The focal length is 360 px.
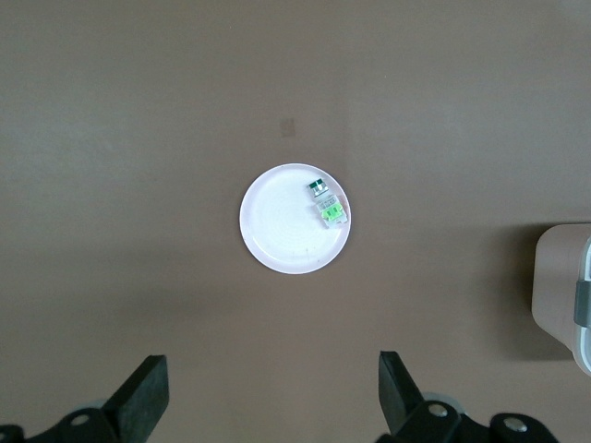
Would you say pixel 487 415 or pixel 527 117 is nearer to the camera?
pixel 527 117

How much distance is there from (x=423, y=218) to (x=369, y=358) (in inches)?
10.61

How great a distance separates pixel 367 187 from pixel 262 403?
432mm

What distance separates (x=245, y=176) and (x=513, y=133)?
0.466 meters

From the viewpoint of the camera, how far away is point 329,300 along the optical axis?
631mm

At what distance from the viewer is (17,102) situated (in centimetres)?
57.2

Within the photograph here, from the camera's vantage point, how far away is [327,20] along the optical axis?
1.892 ft

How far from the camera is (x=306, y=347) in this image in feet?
2.095

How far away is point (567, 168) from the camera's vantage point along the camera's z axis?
24.43 inches

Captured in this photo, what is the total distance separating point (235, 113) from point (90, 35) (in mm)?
258

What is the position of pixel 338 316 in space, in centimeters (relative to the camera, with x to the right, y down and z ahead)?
(7.1, 16.1, 63.4)

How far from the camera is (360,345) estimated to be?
64.2 centimetres

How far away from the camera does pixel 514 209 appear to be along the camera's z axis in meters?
0.625

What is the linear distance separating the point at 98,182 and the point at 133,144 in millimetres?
87

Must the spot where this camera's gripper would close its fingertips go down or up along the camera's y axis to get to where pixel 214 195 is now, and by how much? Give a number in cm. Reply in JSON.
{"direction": "up", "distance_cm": 11.3}

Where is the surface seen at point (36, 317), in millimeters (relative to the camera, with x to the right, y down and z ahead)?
(-453, 159, 613)

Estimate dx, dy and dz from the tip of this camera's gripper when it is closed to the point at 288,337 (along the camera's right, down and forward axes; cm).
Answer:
(-0.7, 13.7, 47.1)

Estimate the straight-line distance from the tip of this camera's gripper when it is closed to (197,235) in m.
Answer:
0.475

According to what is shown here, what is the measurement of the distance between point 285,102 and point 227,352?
44.2 cm

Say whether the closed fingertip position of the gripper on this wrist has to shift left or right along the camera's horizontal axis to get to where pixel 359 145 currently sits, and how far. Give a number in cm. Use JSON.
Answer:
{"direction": "right", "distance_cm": 11.3}

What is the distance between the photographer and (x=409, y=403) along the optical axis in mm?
113

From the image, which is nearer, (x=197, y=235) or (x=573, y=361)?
(x=197, y=235)

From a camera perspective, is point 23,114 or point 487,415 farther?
point 487,415

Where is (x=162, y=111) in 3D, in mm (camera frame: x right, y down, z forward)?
(-222, -187, 583)

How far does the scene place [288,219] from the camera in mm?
610
